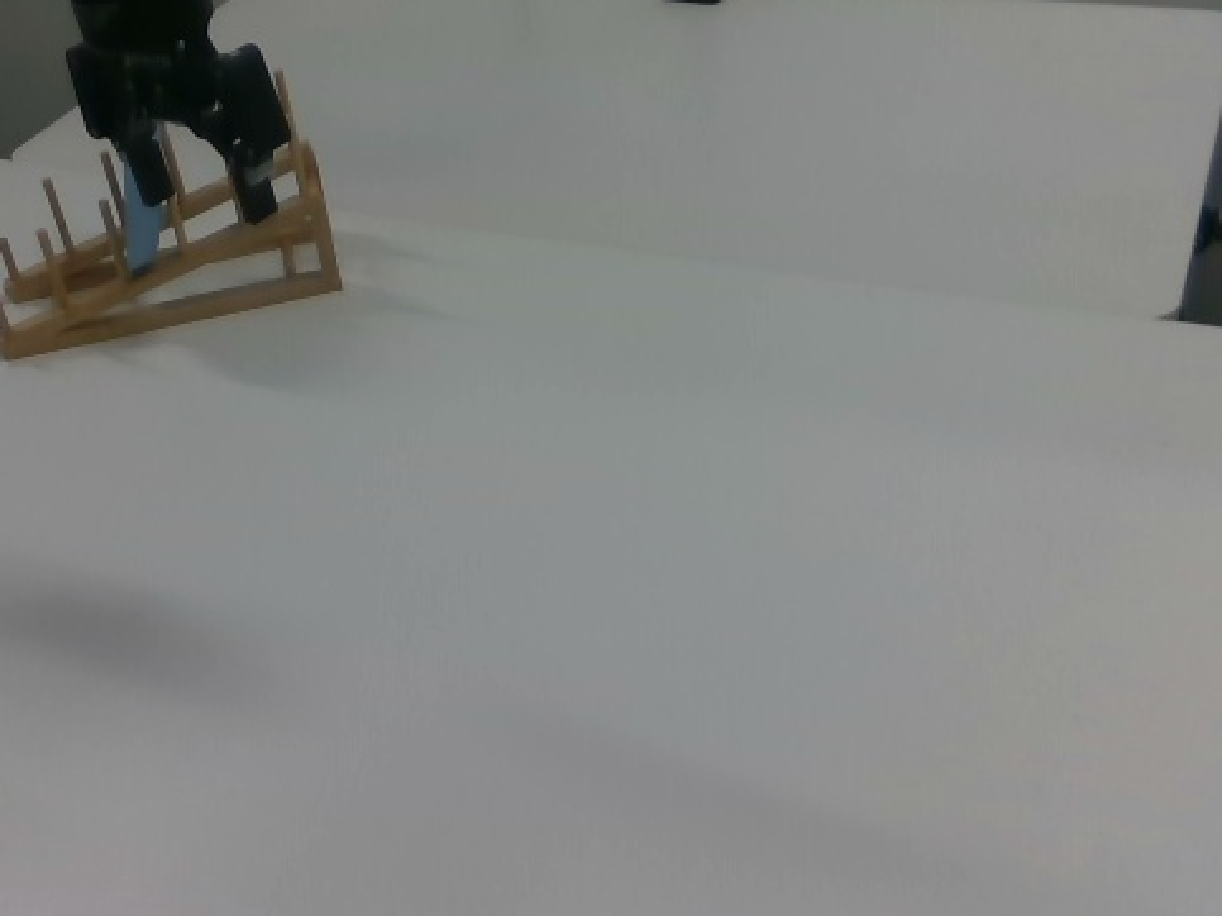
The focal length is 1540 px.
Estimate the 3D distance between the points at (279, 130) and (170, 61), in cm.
7.1
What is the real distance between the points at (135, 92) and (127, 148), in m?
0.055
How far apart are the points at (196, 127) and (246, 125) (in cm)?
3.8
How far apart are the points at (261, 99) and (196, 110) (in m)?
0.041
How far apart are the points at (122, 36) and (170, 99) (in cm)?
4.6
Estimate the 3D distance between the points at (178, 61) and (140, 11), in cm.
3.7
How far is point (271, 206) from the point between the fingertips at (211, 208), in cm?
5.5
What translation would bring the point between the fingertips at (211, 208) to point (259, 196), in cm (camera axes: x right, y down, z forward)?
3.6, -0.4, -4.7
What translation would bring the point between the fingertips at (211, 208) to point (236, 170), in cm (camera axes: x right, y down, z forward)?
2.3, -1.8, -5.3
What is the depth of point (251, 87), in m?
0.851
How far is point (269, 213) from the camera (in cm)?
89.7
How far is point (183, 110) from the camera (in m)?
0.864
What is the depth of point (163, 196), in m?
0.952
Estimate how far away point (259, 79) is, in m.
0.848
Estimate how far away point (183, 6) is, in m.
0.841
